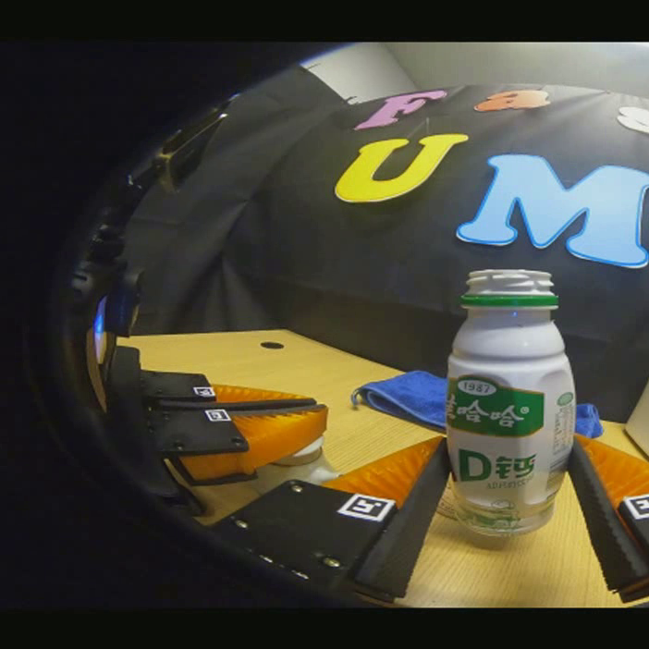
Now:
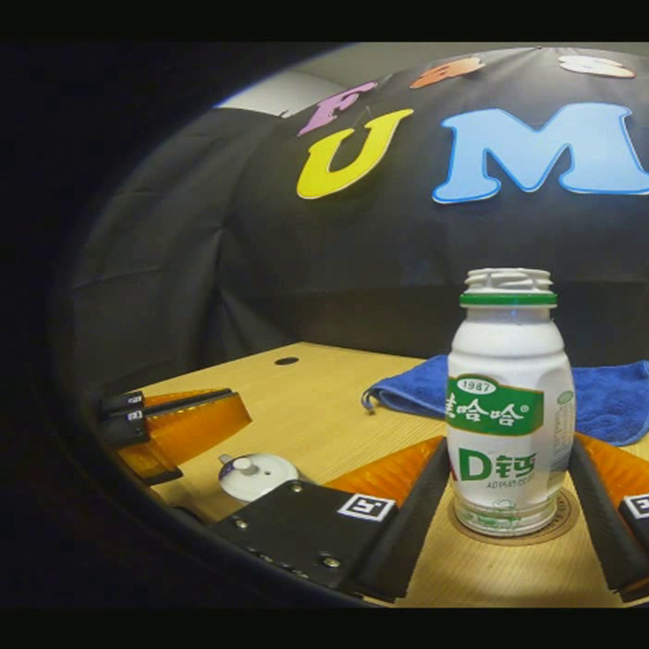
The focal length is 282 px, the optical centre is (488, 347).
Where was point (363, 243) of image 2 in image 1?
[379, 255]
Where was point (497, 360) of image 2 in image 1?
moved
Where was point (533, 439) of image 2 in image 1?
moved
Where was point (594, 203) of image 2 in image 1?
[588, 268]
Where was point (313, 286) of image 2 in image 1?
[319, 280]
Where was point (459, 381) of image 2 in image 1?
moved
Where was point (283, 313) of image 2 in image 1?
[282, 297]
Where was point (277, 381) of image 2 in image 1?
[262, 363]
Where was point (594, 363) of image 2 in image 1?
hidden
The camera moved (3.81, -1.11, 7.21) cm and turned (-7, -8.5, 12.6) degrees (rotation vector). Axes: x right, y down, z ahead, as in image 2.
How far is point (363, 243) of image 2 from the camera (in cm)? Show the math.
Same point in image 1: (379, 255)
Lens distortion: too large to triangulate
Depth ≈ 47.0 cm
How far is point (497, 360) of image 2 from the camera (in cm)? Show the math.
Same point in image 1: it moved, so can't triangulate
Depth ≈ 10.2 cm
